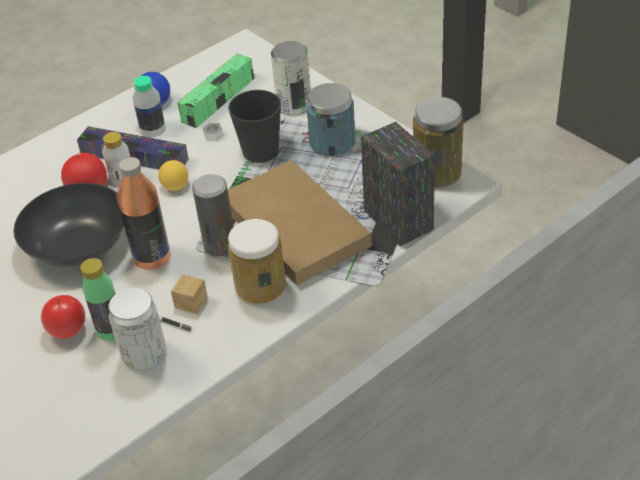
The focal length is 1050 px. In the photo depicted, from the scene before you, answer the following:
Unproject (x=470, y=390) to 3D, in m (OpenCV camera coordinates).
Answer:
(0.164, 0.164, 1.145)

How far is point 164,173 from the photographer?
175.6 centimetres

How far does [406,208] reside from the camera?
160.7cm

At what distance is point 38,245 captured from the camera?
5.552 ft

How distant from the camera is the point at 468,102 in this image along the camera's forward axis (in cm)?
308.2

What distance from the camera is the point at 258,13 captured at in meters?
3.637

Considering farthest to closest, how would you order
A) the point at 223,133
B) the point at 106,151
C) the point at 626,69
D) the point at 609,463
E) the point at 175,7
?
the point at 175,7
the point at 626,69
the point at 223,133
the point at 106,151
the point at 609,463

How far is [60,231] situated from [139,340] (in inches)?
13.91

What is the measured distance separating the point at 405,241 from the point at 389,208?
0.063 m

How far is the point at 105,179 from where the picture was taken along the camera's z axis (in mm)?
1773

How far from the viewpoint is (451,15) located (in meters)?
2.906

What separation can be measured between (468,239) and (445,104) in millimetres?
1117

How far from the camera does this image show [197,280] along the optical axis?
157.8 centimetres

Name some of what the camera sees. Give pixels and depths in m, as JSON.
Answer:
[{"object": "bottle", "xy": [142, 217], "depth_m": 1.579}, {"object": "jar", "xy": [331, 119], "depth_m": 1.766}]

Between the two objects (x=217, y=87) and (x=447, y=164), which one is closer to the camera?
(x=447, y=164)

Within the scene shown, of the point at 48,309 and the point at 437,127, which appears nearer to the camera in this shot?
the point at 48,309

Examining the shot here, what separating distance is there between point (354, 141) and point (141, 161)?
0.374m

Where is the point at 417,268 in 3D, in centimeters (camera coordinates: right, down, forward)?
(25.1, 7.3, 270.5)
